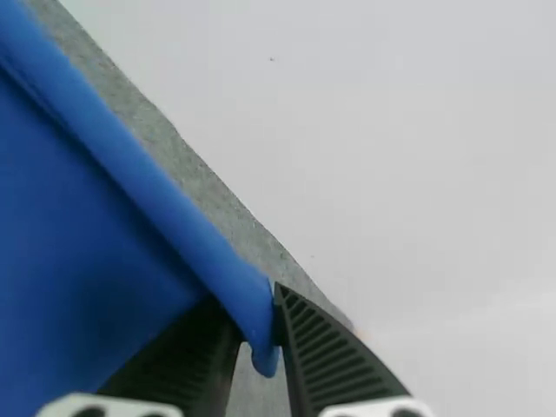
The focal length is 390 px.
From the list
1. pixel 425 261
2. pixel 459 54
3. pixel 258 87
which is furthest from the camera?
pixel 425 261

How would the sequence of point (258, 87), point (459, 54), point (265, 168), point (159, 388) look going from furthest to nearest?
point (265, 168) → point (258, 87) → point (459, 54) → point (159, 388)

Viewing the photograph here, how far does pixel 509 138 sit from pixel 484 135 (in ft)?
0.074

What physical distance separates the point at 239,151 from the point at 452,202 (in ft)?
0.803

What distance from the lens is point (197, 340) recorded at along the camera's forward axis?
9.8 cm

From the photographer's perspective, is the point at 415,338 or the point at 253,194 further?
the point at 415,338

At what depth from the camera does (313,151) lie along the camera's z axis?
421mm

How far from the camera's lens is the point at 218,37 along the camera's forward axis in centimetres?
35.2

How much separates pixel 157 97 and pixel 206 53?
0.242 feet

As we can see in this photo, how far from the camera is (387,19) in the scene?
322 millimetres

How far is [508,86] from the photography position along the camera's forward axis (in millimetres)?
338

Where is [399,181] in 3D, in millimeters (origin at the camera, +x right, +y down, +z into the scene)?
(124, -30, 429)

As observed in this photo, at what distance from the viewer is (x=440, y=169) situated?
1.345 feet

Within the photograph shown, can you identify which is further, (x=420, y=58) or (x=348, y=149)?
(x=348, y=149)

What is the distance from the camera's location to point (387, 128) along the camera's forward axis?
0.388 meters

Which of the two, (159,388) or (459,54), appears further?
(459,54)

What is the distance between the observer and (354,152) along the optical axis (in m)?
0.413

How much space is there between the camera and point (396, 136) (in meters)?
0.392

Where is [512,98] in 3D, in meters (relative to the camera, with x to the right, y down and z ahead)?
(0.198, -0.097, 0.344)

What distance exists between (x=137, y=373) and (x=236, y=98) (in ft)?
1.118

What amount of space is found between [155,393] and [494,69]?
1.174 ft

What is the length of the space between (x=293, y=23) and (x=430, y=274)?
0.365 meters

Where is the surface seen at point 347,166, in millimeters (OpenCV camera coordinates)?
(66, -46, 427)
